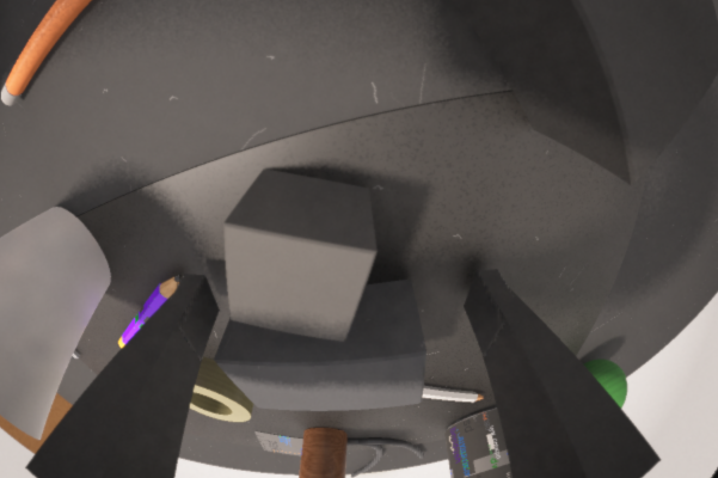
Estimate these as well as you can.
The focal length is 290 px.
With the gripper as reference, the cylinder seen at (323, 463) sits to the left.
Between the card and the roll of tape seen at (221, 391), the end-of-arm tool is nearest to the roll of tape.
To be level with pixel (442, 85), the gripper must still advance 0.9 cm.
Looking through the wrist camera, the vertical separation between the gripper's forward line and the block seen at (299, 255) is 3.7 cm up.
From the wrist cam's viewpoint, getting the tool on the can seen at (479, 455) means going down.
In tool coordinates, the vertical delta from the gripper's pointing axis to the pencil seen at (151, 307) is 1.7 cm down.
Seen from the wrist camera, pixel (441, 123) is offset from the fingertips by 2.6 cm to the right.
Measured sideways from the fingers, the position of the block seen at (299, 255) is 0.9 cm to the left.
